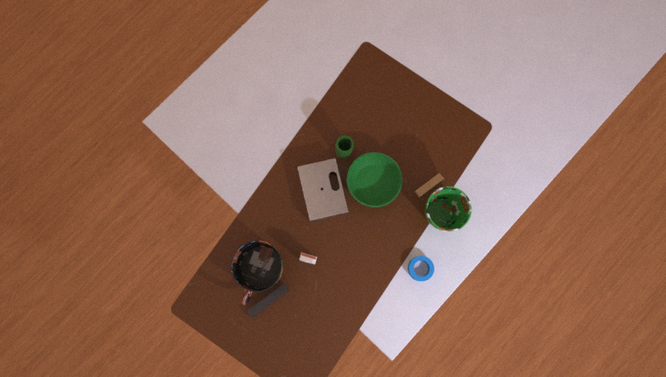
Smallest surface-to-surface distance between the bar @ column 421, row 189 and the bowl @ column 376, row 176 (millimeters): 36mm
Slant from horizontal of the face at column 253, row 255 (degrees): 0 degrees
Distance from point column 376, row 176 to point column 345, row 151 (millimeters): 96mm
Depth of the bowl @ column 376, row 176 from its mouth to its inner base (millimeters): 32mm
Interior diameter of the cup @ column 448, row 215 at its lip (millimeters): 81mm
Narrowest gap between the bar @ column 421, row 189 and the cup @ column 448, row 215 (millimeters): 21mm
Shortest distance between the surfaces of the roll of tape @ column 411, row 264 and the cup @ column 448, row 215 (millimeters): 60mm
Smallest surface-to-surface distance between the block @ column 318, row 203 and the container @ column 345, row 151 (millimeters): 10mm
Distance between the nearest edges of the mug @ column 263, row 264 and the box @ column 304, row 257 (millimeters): 32mm
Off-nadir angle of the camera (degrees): 9 degrees
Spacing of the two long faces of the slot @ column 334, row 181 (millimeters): 17mm
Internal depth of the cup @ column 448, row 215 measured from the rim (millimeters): 84mm
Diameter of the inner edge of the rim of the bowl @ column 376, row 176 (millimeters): 106mm
